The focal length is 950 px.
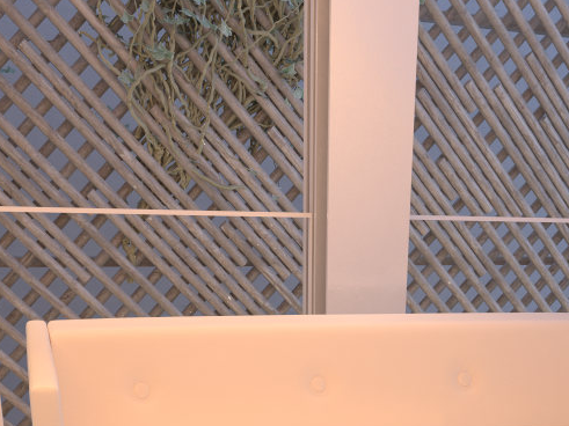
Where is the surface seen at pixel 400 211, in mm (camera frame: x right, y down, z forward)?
(201, -3, 1778)

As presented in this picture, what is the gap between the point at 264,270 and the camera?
3.37 m

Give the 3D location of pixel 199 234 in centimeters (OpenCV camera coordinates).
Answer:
(-27, 7, 329)

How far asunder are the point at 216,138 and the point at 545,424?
2060 mm

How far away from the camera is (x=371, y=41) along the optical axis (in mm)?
1757

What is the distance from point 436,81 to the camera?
3.58m

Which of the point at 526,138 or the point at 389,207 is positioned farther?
the point at 526,138

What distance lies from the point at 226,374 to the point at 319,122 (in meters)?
0.63

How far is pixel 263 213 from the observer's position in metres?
1.82

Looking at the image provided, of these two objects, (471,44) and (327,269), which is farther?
(471,44)

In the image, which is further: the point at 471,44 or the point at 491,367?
the point at 471,44

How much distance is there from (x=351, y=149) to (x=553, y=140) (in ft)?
7.16

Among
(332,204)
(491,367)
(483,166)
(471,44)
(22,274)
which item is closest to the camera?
(491,367)

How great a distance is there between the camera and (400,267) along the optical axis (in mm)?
1781

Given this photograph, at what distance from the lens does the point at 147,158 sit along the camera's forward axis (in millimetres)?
3230

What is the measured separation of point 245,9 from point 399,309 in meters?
1.71

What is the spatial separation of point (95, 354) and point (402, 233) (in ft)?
2.26

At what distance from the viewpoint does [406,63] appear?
1.77 metres

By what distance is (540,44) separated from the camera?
3714mm

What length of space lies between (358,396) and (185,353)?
25cm

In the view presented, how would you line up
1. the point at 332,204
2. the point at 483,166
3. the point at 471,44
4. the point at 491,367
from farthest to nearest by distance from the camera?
the point at 471,44 > the point at 483,166 > the point at 332,204 > the point at 491,367

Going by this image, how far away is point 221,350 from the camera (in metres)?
1.32

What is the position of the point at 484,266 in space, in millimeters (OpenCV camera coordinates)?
(739, 182, 3688)
